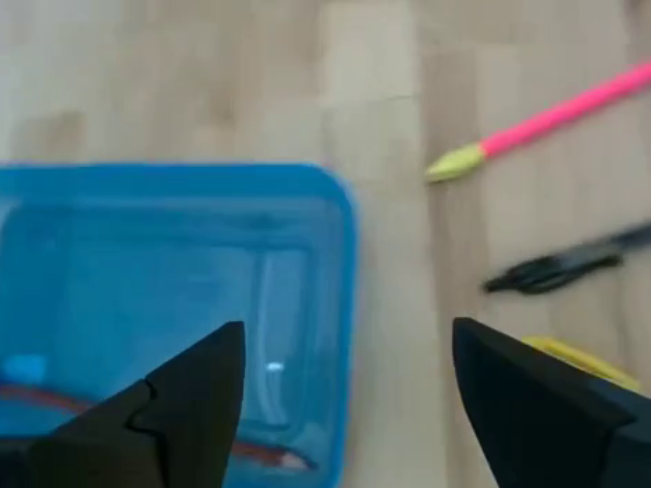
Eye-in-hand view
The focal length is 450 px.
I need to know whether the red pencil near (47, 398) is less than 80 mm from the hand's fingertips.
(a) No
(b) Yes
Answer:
(a)
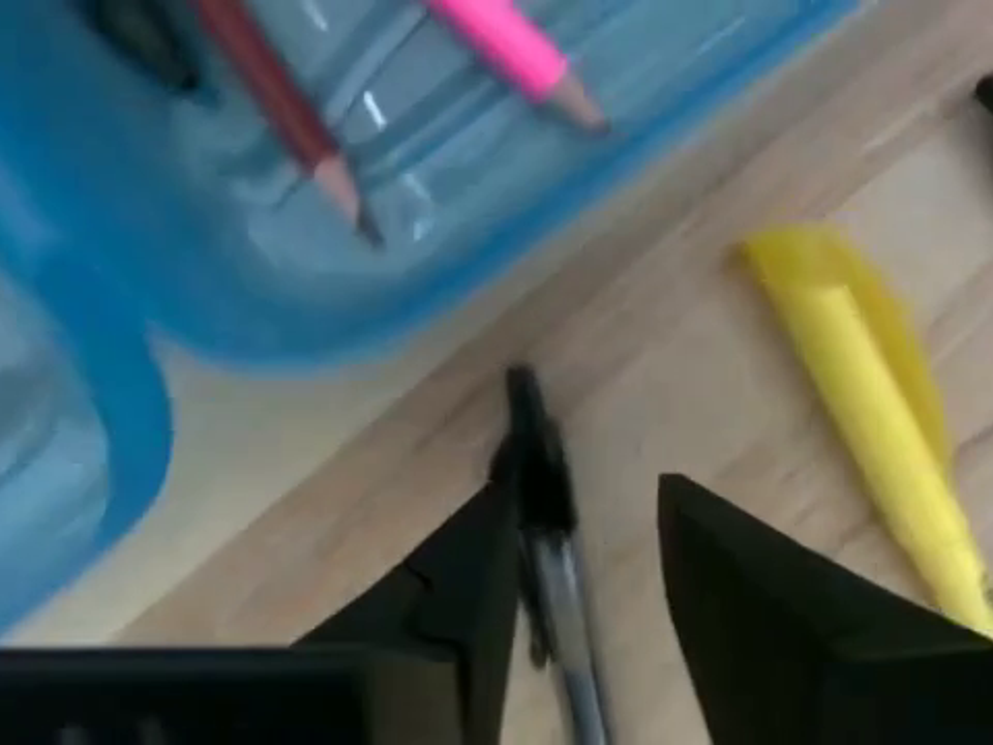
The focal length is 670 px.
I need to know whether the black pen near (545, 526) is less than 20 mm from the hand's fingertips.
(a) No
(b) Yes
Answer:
(b)
